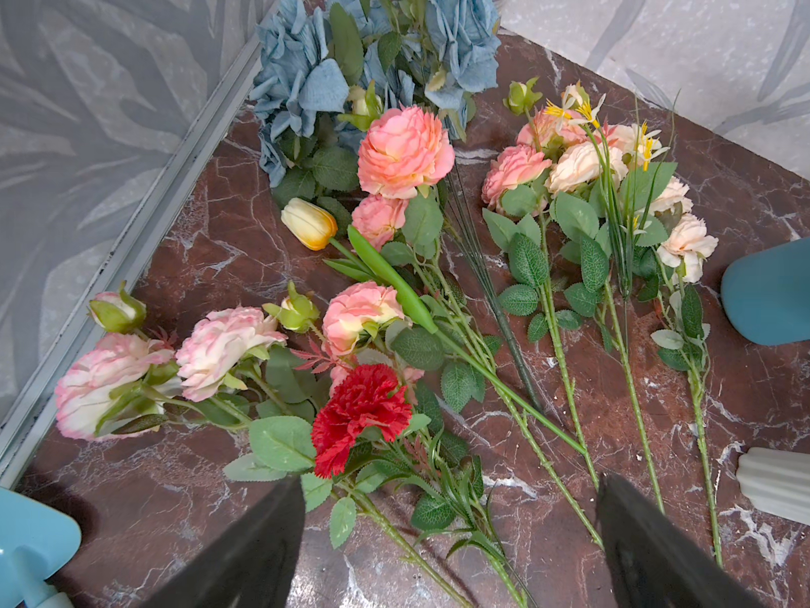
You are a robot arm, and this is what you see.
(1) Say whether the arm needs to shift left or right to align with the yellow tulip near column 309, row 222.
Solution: left
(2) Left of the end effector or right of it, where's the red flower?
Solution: left
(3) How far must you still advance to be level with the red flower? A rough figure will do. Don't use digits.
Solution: ten centimetres
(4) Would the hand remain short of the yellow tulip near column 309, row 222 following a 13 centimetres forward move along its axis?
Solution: yes
